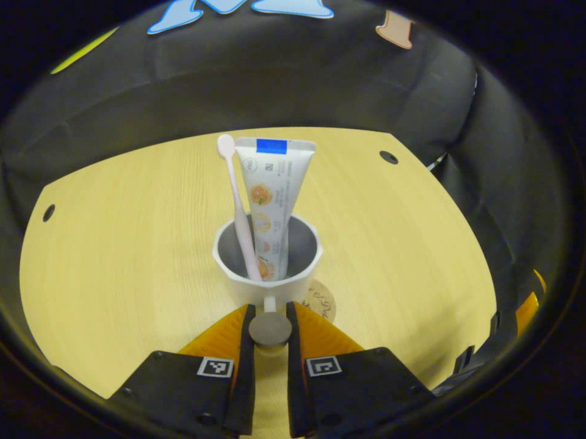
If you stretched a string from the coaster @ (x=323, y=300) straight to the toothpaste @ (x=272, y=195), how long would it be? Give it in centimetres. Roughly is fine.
17 cm.
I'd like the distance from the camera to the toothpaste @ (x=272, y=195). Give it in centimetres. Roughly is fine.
12 cm.
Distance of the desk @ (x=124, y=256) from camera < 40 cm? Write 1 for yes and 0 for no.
1
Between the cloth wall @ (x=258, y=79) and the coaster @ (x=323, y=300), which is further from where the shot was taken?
The cloth wall.
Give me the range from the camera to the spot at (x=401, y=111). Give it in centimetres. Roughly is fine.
46 cm.
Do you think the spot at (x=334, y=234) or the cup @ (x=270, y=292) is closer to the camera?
The cup @ (x=270, y=292).
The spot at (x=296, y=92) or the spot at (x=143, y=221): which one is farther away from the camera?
The spot at (x=296, y=92).
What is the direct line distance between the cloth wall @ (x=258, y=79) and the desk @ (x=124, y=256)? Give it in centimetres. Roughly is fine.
46 cm.
